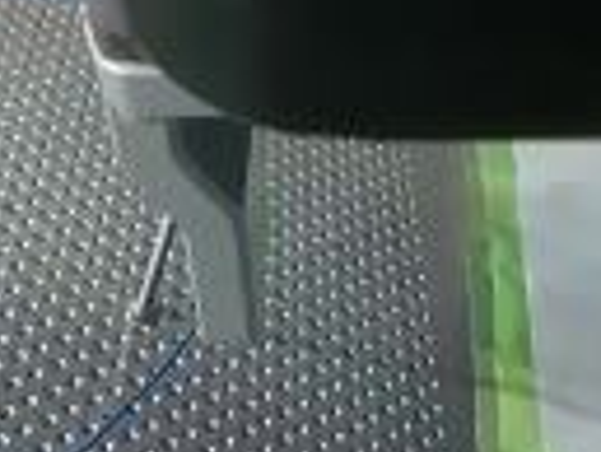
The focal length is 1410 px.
Q1. When you look at this photo, can you tell me which of the two, the spot at pixel (x=20, y=53) or the spot at pixel (x=72, y=449), is positioned farther away from the camera that took it?
1. the spot at pixel (x=20, y=53) 2. the spot at pixel (x=72, y=449)
A1. 1

Q2. When you look at this photo, can you tell me which of the two, the spot at pixel (x=426, y=198) or the spot at pixel (x=11, y=333), is positioned farther away from the camera that took it?
1. the spot at pixel (x=426, y=198) 2. the spot at pixel (x=11, y=333)
A2. 1

Q3. The spot at pixel (x=2, y=184) — depth?
1. 139.9 cm 2. 83.5 cm
A3. 2

Q4. The spot at pixel (x=11, y=333) from the spot at pixel (x=426, y=198), distance?
1. 68.4 cm 2. 33.5 cm
A4. 2

Q5. What is the depth value of the spot at pixel (x=132, y=239)?
1. 21.1 cm 2. 41.9 cm 3. 83.0 cm 4. 10.7 cm
A5. 3

Q6. Please tell me the depth of the spot at pixel (x=123, y=323) as seen from the camera.
1. 77.1 cm 2. 39.8 cm
A6. 1

